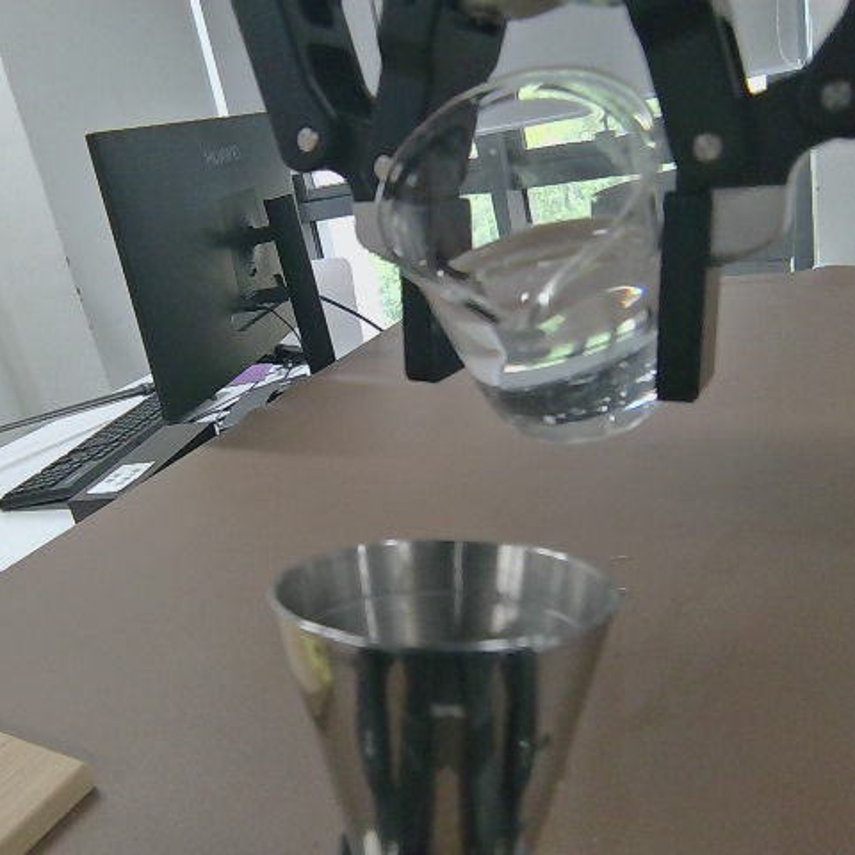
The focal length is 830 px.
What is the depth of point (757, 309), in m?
0.985
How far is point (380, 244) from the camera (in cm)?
16.4
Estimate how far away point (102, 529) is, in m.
0.774
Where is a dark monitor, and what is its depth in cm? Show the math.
Position in the image: (196, 195)
Opposite edges: (178, 124), (246, 368)
Size in the image = sqrt((246 - 178)**2 + (368 - 124)**2) = 253 px
Real size ~ 31.3 cm
Distance = focal length * real size / size in the image = 830 * 31.3 / 253 = 102.7 cm
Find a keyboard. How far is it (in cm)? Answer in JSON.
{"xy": [77, 467], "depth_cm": 120.0}
